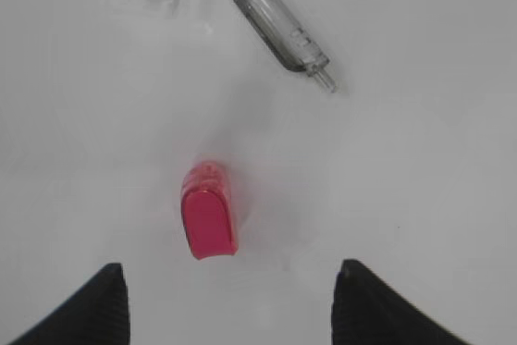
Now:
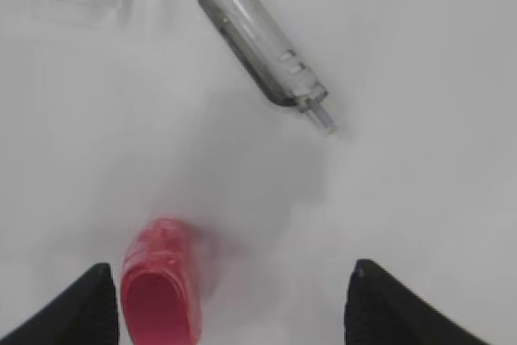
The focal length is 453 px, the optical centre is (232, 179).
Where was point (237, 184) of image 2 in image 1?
[261, 134]
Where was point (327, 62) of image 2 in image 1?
[329, 36]
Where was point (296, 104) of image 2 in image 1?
[305, 69]
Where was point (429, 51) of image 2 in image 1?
[408, 24]
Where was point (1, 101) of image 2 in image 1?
[84, 75]
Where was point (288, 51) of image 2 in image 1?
[297, 29]
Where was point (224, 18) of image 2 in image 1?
[248, 5]
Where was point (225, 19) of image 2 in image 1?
[249, 7]
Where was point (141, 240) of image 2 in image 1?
[192, 173]
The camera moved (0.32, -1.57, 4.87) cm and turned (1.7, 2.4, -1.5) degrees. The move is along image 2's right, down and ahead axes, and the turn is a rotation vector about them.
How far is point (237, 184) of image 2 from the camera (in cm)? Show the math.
Match in image 1: (261, 134)
Lens distortion: small
Without the rotation = (261, 134) rotated by (-1.7, -2.4, 1.5) degrees = (243, 148)
Disparity in y = 148 - 184 = -36 px
Pixels from centre = 148 - 179 = -31 px
Depth = (focal length * move down - pixels from centre * move ahead) / disparity = (453 * (-1.57) - (-31) * 4.87) / (-36) = (-711.21 - (-150.97)) / (-36) = -560.24 / (-36) = 15.6 cm
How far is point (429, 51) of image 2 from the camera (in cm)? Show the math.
Match in image 1: (408, 24)
Lens distortion: small
Without the rotation = (408, 24) rotated by (-1.7, -2.4, 1.5) degrees = (389, 45)
Disparity in x = 389 - 429 = -40 px
Pixels from centre = 389 - 232 = 157 px
Depth = (focal length * move right - pixels from centre * move ahead) / disparity = (453 * 0.32 - 157 * 4.87) / (-40) = (144.96 - 764.59) / (-40) = -619.63 / (-40) = 15.5 cm
